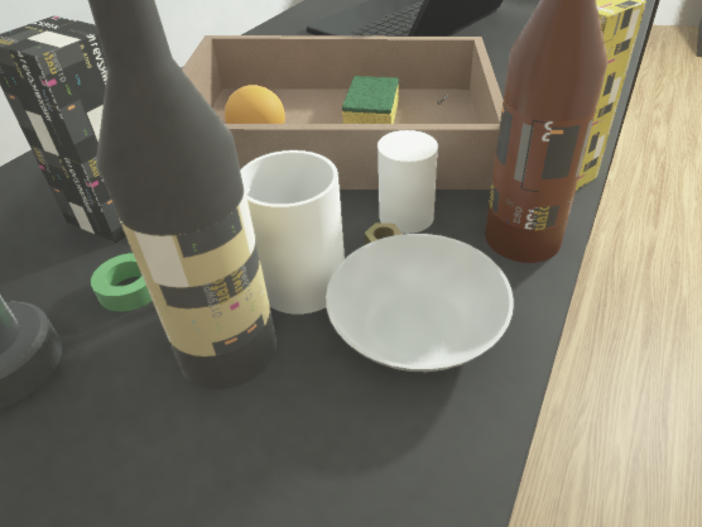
For this image, determine the depth of the box at (x=59, y=111). I need it in centimeters.
Answer:
47.5 cm
Estimate the camera's range to the surface at (x=357, y=497). I need it in centimeters.
Answer:
36.5 cm
What's the range from the camera to the mug at (x=296, y=229), in centimeters?
Answer:
42.4 cm
Which has the larger distance to the camera, the surface at (x=570, y=424) or the surface at (x=514, y=97)?
Answer:
the surface at (x=570, y=424)
How far away does the bottle at (x=552, y=91) sit from the point where this was shot, in centimeters?
Answer:
40.1 cm
Straight-line distance, the mug at (x=296, y=229) to the surface at (x=570, y=424), in centimeters?
Answer:
97.4 cm
What's the 3D distance the box at (x=59, y=111) to the bottle at (x=552, y=91), in centimeters?
Answer:
39.3 cm
What's the depth of the surface at (x=265, y=357) in this frame, in centimeters?
Answer:
44.0 cm
